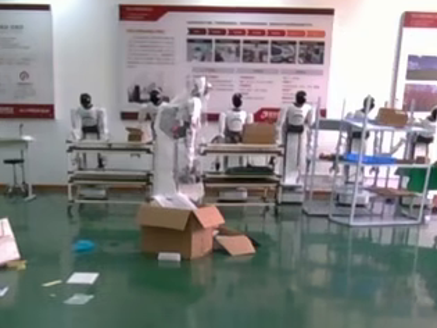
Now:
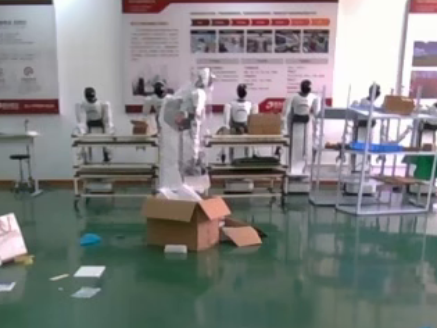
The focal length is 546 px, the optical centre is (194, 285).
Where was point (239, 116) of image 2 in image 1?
[234, 125]
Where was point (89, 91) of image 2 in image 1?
[85, 97]
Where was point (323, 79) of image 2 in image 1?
[318, 91]
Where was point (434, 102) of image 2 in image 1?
[428, 115]
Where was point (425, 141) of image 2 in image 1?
[418, 153]
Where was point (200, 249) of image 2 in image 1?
[194, 257]
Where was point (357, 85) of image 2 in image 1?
[351, 97]
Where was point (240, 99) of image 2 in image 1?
[235, 108]
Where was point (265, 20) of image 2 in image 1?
[261, 30]
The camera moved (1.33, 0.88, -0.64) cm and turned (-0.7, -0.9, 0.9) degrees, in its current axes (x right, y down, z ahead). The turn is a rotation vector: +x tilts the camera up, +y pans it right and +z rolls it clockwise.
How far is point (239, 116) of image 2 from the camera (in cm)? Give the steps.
Same point in image 1: (234, 125)
Lens distortion: small
With the camera's turn undone = (234, 125) rotated by (0.7, 0.9, -0.9) degrees = (240, 117)
Shift in x = 240 - 239 = 1 px, too small to triangulate
Depth by eye ≈ 632.3 cm
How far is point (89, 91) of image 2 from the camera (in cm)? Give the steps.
Same point in image 1: (85, 97)
Lens distortion: small
With the camera's turn undone = (85, 97) rotated by (0.7, 0.9, -0.9) degrees = (90, 92)
Shift in x = 90 - 89 = 1 px, too small to triangulate
Depth by eye ≈ 615.6 cm
